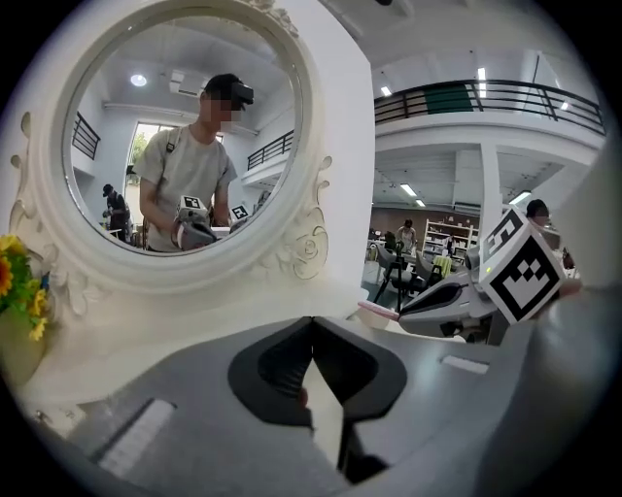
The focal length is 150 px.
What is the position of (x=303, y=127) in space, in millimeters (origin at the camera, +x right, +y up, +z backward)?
(-13, 269, -280)

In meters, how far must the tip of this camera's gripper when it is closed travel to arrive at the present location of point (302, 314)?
0.162

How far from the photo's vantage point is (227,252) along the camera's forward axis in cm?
22.1

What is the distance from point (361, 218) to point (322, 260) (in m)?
0.267

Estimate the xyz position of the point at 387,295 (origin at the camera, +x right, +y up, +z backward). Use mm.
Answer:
(1204, -767, -2063)

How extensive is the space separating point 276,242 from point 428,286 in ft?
6.115

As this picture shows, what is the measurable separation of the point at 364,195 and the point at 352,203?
0.118m

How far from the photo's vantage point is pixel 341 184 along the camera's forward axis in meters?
0.390

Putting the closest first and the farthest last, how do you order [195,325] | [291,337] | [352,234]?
1. [291,337]
2. [195,325]
3. [352,234]

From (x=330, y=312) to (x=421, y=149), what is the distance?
9.204ft

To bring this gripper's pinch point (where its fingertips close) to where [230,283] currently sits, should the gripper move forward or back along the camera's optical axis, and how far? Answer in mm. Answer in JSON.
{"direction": "forward", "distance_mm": 110}

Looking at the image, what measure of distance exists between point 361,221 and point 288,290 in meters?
0.380

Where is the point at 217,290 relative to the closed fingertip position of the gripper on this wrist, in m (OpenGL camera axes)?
(-0.155, -0.018, -0.097)

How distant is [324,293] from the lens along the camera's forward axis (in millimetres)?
344

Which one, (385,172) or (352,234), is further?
(385,172)

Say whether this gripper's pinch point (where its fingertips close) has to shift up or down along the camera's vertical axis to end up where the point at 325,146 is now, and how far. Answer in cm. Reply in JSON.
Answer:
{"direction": "up", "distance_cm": 28.8}

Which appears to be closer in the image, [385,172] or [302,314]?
[302,314]

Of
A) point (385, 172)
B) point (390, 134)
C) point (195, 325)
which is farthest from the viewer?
point (385, 172)

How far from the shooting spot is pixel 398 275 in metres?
1.616

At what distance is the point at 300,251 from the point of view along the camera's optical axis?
318 mm

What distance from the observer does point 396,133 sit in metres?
1.818

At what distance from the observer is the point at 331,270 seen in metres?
0.422

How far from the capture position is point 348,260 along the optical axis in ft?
1.653

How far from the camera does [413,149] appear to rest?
1.806m

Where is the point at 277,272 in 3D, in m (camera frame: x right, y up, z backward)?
(-0.064, -0.053, -0.290)

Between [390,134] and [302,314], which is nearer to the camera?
[302,314]

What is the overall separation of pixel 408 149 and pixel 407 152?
0.519 ft
